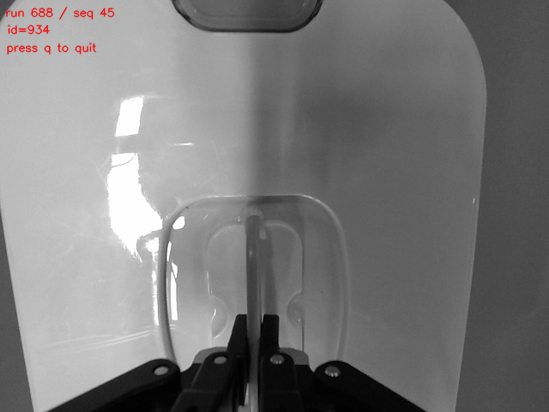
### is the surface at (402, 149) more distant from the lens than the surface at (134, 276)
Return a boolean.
True

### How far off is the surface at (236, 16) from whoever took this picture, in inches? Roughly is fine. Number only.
9

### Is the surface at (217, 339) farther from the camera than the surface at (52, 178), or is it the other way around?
surface at (52, 178)

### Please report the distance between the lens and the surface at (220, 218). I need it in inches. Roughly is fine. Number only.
7

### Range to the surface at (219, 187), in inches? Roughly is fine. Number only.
7

